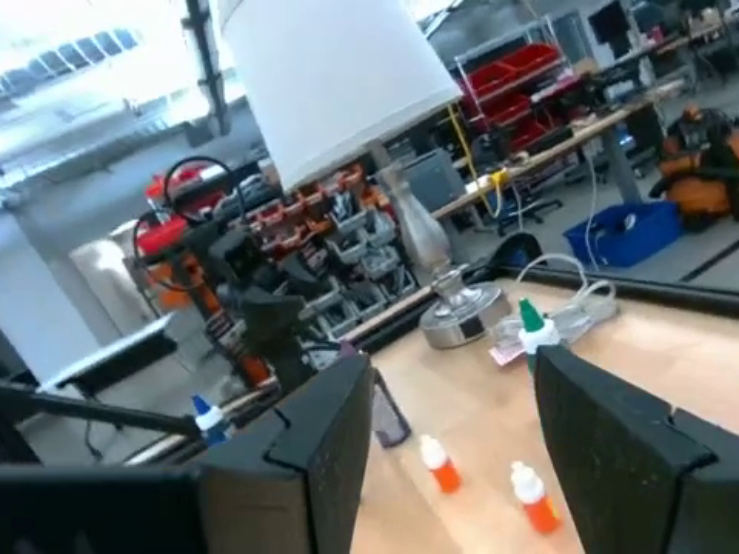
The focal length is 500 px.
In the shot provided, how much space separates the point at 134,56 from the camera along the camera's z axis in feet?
13.944

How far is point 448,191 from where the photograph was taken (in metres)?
2.378

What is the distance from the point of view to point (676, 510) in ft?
0.188

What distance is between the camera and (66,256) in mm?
4492

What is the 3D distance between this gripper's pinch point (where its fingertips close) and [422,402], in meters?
0.460

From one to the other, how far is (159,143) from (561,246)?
365.1cm

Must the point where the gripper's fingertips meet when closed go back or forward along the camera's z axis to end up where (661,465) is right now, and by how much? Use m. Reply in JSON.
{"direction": "back", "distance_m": 0.048}

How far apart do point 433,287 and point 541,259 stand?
0.171m

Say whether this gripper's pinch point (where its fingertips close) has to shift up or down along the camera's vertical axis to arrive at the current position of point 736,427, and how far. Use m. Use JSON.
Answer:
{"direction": "down", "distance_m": 0.078}

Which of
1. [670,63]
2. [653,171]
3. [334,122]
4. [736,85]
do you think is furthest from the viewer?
[736,85]

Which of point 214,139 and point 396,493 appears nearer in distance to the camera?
point 396,493

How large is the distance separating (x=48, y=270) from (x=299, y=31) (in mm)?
4733

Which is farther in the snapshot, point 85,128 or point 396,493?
point 85,128

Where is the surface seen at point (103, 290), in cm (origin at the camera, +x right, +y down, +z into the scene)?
(-232.8, 11.6, 454.7)

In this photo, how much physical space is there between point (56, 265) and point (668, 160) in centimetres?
475.1

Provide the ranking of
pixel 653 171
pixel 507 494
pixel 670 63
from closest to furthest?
pixel 507 494
pixel 653 171
pixel 670 63

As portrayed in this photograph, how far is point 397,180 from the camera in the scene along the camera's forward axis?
63.8 centimetres

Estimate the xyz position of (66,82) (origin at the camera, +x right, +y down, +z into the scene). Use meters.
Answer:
(-2.520, -1.629, 4.334)

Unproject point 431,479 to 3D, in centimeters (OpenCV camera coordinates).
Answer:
(5.3, 17.1, 41.5)

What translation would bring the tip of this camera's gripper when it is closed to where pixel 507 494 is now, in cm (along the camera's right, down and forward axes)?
(8.1, 13.9, 24.4)

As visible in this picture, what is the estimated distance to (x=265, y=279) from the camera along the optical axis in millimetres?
611

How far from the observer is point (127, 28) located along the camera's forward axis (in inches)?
155.99

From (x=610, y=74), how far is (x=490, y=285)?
3356mm

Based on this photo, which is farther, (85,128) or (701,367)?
(85,128)

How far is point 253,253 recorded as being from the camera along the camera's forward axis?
615mm

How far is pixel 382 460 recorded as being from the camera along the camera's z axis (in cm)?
48.2

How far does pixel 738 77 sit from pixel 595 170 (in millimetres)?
2067
